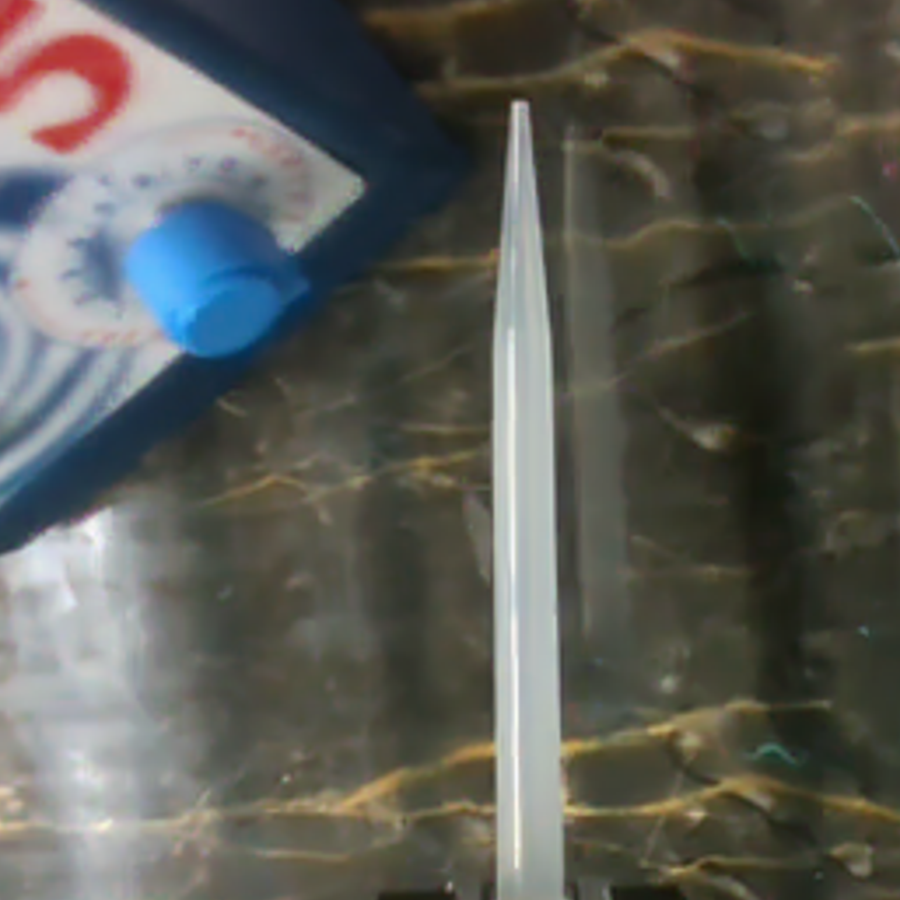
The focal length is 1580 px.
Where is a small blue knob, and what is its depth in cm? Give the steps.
Location: (215, 278)
Edge pixels: (165, 215), (261, 335)
Apparent size = sqrt((261 - 165)^2 + (335 - 215)^2) = 154 px
True size ≈ 2.3 cm
Distance from the camera = focal length * true size / apparent size = 1580 * 2.3 / 154 = 23.6 cm
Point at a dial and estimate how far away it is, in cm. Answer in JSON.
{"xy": [232, 159], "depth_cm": 24.0}
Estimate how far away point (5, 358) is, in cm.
24.9
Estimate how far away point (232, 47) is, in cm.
22.3
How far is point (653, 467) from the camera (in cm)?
31.3
